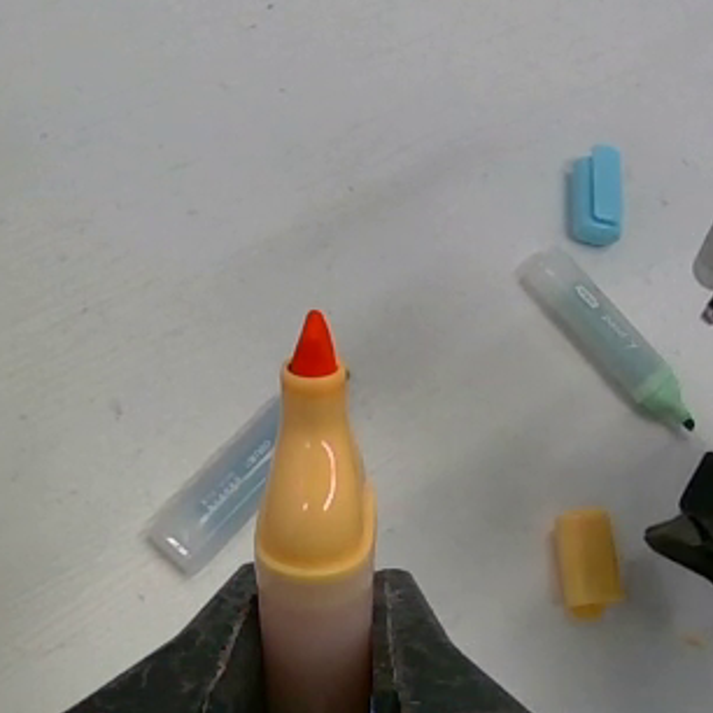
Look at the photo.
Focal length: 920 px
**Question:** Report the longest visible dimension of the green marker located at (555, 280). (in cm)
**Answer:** 10.6

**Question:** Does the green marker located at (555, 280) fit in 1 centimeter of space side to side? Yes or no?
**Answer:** No.

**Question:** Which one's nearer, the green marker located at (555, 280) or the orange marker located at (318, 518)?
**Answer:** orange marker

